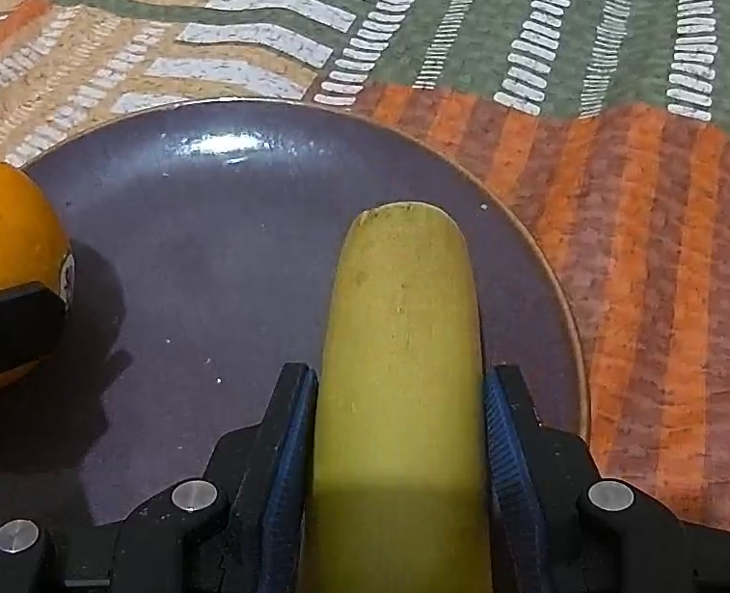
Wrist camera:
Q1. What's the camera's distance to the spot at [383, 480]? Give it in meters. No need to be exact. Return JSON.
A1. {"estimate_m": 0.10}

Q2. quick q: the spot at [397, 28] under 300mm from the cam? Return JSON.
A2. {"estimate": true}

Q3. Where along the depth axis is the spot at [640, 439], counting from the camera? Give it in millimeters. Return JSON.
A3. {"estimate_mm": 133}

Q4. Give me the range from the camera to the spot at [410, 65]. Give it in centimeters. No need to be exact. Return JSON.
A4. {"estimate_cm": 22}

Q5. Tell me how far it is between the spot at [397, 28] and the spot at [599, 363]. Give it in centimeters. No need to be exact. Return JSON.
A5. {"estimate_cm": 17}

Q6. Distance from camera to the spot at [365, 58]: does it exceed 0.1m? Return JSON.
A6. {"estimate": true}

